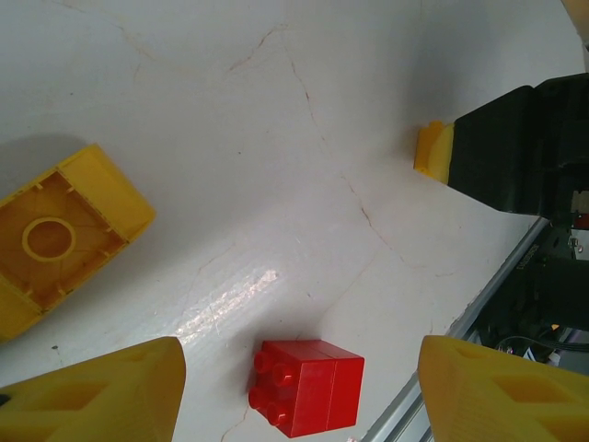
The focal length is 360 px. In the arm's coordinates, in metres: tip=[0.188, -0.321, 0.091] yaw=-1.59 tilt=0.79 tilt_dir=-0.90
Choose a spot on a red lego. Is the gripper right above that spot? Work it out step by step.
Red lego: at (306, 391)
Where the gripper would land: (192, 307)
Gap right in the image: about 0.037 m
Gap up in the image: about -0.035 m
Image right, in the arm's axes = (cos(yaw), sin(yaw)) = (cos(-1.59), sin(-1.59)) = (-0.019, -1.000)
Image up, in the arm's axes = (-sin(yaw), cos(yaw)) = (1.000, -0.019)
Move = gap right * image right + gap up * image up = 0.037 * (-0.019, -1.000) + (-0.035) * (1.000, -0.019) = (-0.036, -0.036) m
New position = tip + move = (0.188, -0.321) + (-0.036, -0.036) = (0.152, -0.357) m
Length of the move = sqrt((-0.036)^2 + (-0.036)^2) = 0.051 m
Lined up (within 0.02 m)? 0.051 >= 0.02, so no
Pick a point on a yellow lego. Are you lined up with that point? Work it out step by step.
Yellow lego: at (72, 218)
Where the gripper would land: (192, 307)
Gap right in the image: about -0.046 m
Gap up in the image: about 0.037 m
Image right, in the arm's axes = (cos(yaw), sin(yaw)) = (cos(-1.59), sin(-1.59)) = (-0.019, -1.000)
Image up, in the arm's axes = (-sin(yaw), cos(yaw)) = (1.000, -0.019)
Move = gap right * image right + gap up * image up = -0.046 * (-0.019, -1.000) + 0.037 * (1.000, -0.019) = (0.038, 0.045) m
New position = tip + move = (0.188, -0.321) + (0.038, 0.045) = (0.226, -0.276) m
Length of the move = sqrt(0.038^2 + 0.045^2) = 0.059 m
Lined up (within 0.02 m)? 0.059 >= 0.02, so no
